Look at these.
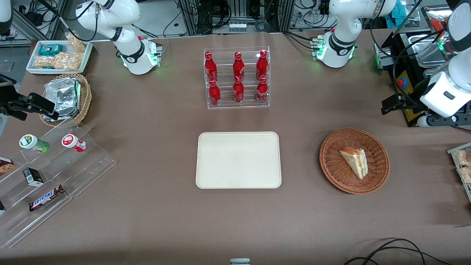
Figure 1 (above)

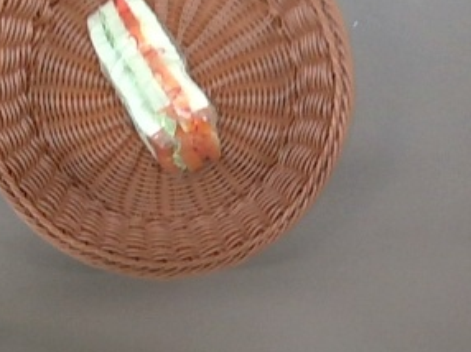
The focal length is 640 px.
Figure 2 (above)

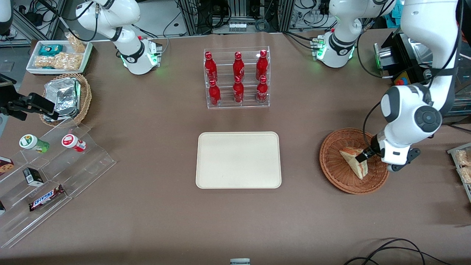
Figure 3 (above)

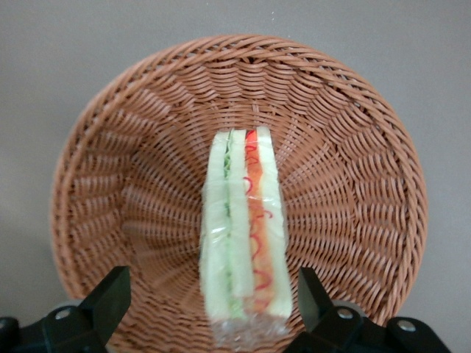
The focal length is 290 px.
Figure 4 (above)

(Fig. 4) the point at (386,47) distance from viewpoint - 24.7 cm
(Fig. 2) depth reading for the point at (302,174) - 52.3 cm
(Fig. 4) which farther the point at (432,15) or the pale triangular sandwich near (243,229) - the point at (432,15)
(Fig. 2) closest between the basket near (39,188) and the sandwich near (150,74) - the sandwich
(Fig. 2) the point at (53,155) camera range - 53.5 cm
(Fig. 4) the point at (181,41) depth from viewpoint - 24.9 cm
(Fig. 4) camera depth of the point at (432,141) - 26.0 cm
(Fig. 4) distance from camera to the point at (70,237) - 22.8 cm
